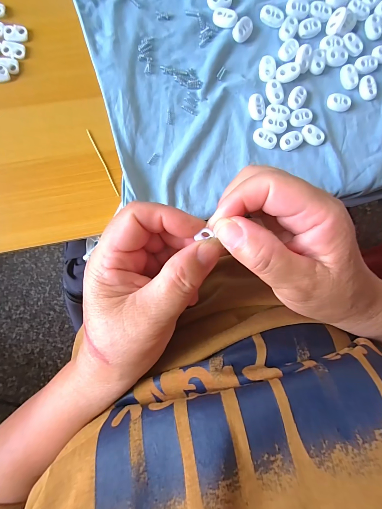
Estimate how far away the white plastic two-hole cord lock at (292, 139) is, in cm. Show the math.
Edge pixels: (279, 141), (303, 141)
Real span ≈ 2.2 cm
Span in pixels = 303 − 279 = 24 px
Focal length ≈ 250 px
Depth = focal length × real span ÷ span in pixels = 250 × 2.2 ÷ 24 = 22.9 cm
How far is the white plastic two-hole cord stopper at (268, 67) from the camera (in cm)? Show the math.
Edge pixels: (267, 55), (267, 82)
Real span ≈ 2.5 cm
Span in pixels = 82 − 55 = 27 px
Depth = focal length × real span ÷ span in pixels = 250 × 2.5 ÷ 27 = 23.1 cm
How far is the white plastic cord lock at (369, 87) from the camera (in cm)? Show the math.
Edge pixels: (367, 74), (367, 100)
Real span ≈ 2.5 cm
Span in pixels = 100 − 74 = 26 px
Depth = focal length × real span ÷ span in pixels = 250 × 2.5 ÷ 26 = 24.0 cm
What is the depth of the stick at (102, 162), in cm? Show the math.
Edge pixels: (87, 129), (119, 196)
Real span ≈ 6.5 cm
Span in pixels = √((119 − 87)² + (196 − 129)²) = 74 px
Depth = focal length × real span ÷ span in pixels = 250 × 6.5 ÷ 74 = 22.0 cm
